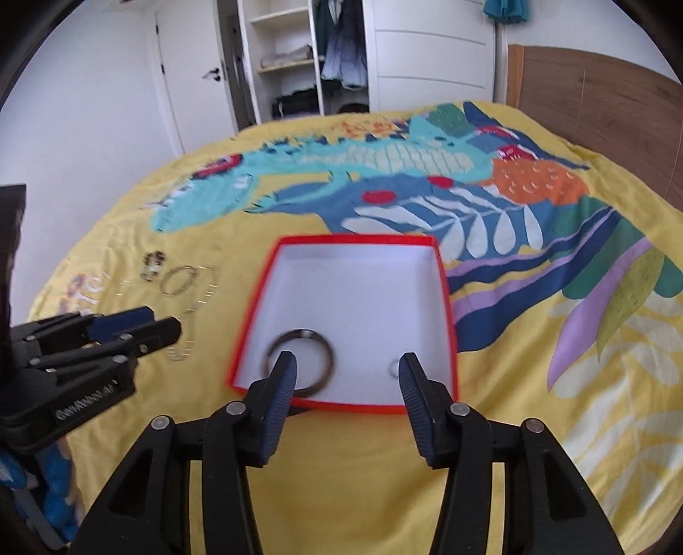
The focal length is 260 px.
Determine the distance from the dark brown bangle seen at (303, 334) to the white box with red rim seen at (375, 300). about 9.1 centimetres
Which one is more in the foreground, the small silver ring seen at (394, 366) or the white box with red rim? the small silver ring
